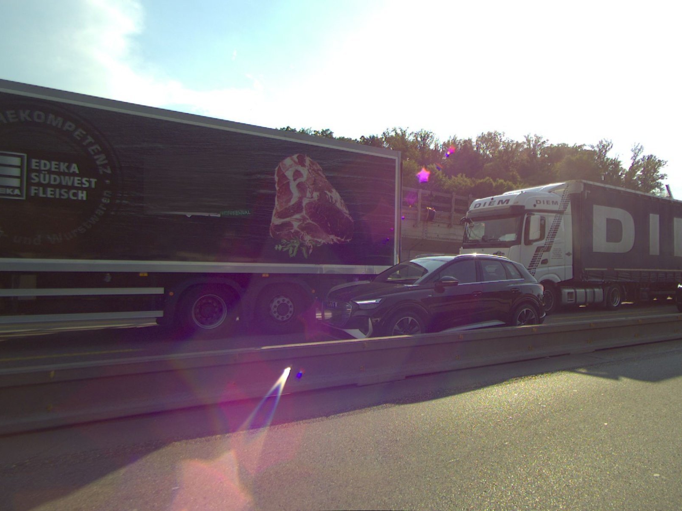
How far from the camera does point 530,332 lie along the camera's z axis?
6.40m

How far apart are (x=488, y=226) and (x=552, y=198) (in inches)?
86.6

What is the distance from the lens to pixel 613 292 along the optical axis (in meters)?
13.9

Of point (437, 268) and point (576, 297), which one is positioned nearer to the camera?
point (437, 268)

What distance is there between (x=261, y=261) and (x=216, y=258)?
82cm

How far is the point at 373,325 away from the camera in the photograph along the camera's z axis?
20.9 ft

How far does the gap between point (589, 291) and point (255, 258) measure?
11021 millimetres

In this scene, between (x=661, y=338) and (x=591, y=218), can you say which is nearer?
(x=661, y=338)

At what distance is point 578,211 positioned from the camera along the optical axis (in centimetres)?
1276

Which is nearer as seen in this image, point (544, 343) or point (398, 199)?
point (544, 343)

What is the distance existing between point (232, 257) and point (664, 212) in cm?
1655

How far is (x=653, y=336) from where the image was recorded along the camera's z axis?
316 inches

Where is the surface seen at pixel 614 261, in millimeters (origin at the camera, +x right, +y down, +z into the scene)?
(9365, 181, 13737)

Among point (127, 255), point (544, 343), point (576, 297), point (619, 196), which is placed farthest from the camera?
point (619, 196)

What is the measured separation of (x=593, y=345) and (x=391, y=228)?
4.34 metres

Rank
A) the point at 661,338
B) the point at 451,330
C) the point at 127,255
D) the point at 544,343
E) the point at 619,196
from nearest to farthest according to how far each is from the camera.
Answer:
the point at 451,330
the point at 544,343
the point at 127,255
the point at 661,338
the point at 619,196

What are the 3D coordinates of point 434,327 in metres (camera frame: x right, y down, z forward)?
(1.27, 0.94, 5.62)

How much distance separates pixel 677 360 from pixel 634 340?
1.57 meters

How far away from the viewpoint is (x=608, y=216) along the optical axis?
1363 cm

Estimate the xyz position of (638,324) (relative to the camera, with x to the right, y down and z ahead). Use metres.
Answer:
(5.84, 1.30, 7.83)

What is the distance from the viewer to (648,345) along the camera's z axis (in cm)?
707

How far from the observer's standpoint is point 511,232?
1173cm

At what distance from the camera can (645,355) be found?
6.25 metres
